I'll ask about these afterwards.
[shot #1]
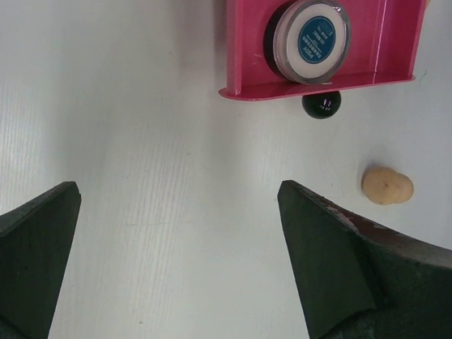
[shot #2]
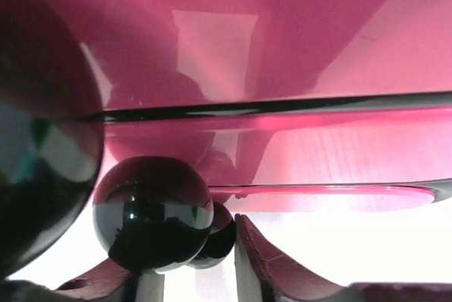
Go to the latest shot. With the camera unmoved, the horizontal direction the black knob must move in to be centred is right.
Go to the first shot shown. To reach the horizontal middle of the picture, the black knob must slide left.
